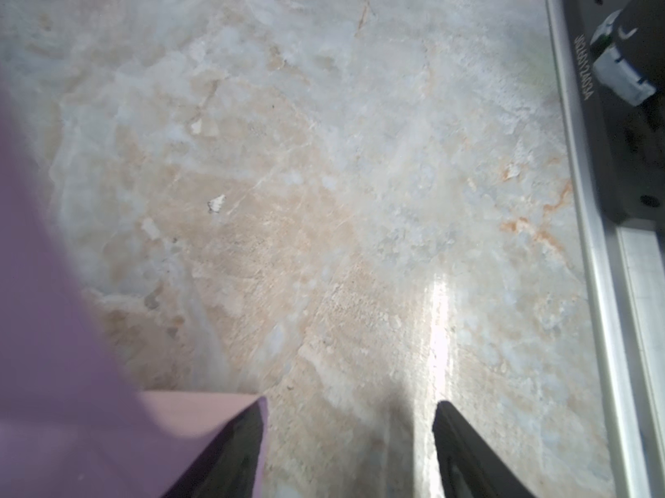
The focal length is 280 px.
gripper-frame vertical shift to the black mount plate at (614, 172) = up by 5.7 cm
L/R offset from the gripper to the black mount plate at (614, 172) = right by 13.8 cm
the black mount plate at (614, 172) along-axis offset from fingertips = 8.6 cm
